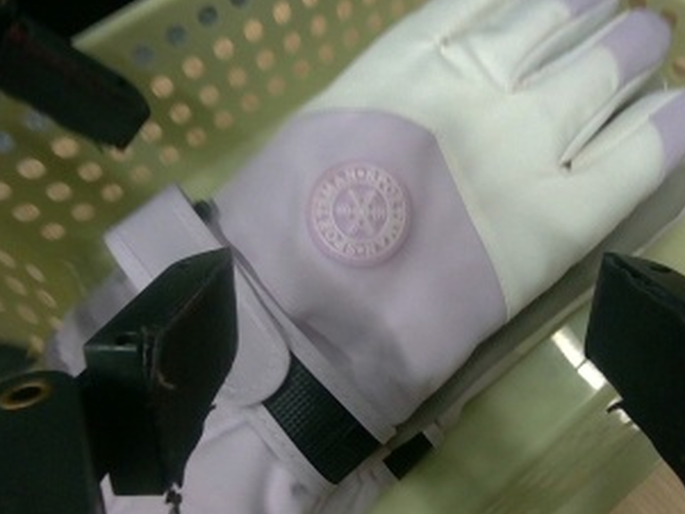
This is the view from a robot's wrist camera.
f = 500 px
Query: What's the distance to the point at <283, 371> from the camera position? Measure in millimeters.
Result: 129mm
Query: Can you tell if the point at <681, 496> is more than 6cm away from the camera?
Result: yes
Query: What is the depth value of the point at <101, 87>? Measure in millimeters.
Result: 151mm
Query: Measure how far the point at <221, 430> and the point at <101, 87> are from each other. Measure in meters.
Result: 0.107m
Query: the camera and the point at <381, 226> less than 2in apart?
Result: no
